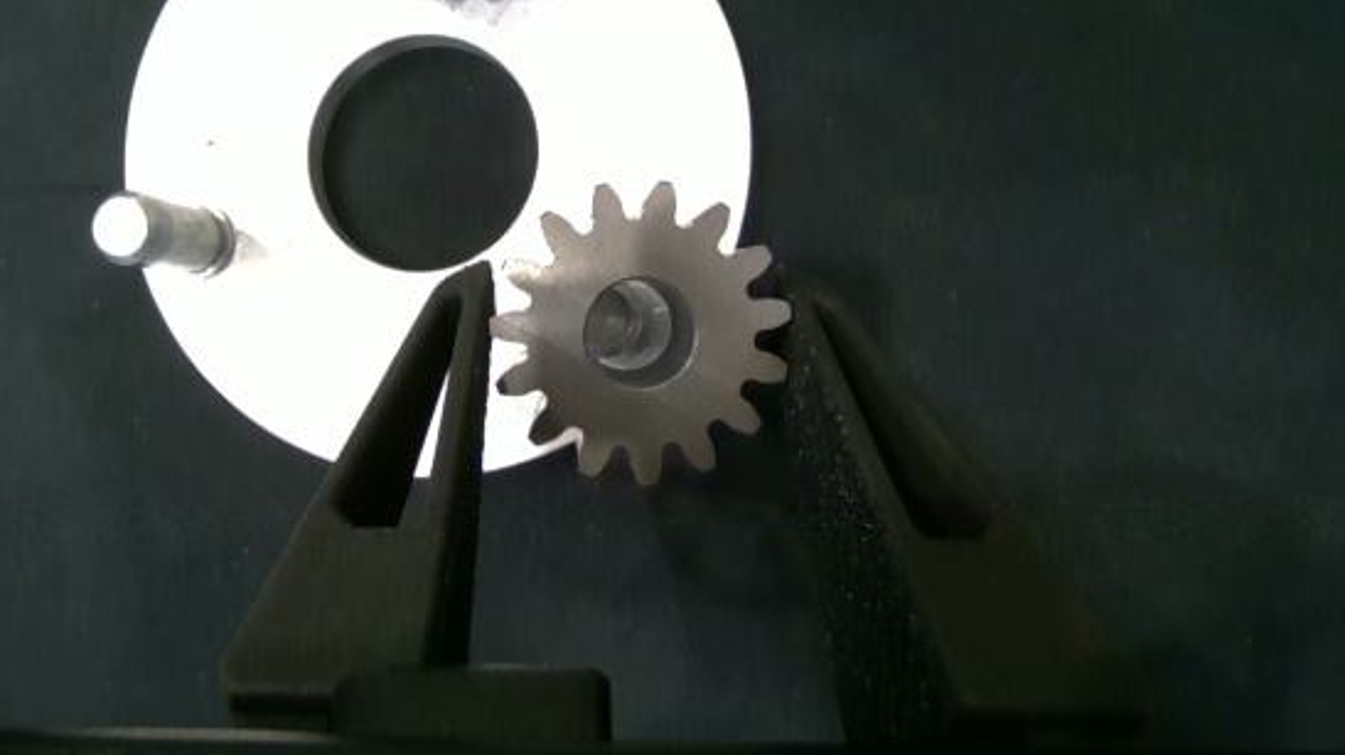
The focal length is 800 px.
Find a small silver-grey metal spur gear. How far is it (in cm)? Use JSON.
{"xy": [625, 389], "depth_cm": 10.9}
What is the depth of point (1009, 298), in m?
0.16
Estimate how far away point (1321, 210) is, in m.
0.16
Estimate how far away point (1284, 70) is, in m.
0.16
